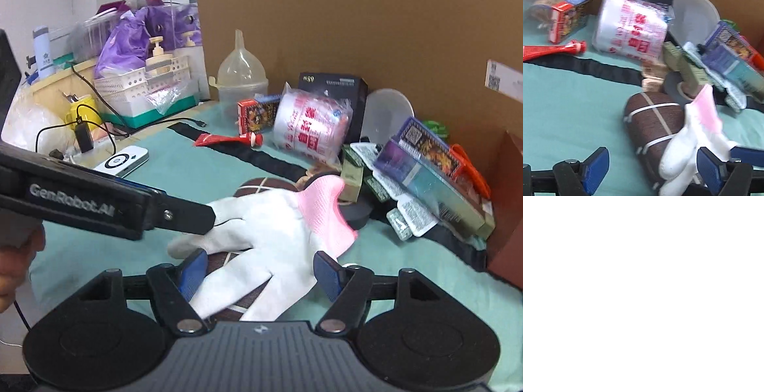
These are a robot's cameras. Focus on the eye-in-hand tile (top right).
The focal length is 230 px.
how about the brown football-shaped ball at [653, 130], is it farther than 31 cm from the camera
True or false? false
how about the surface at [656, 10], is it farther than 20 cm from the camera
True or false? true
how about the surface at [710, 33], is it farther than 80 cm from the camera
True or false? false
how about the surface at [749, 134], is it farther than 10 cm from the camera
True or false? true
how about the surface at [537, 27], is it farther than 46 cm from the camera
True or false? false
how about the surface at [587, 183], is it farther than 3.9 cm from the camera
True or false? true
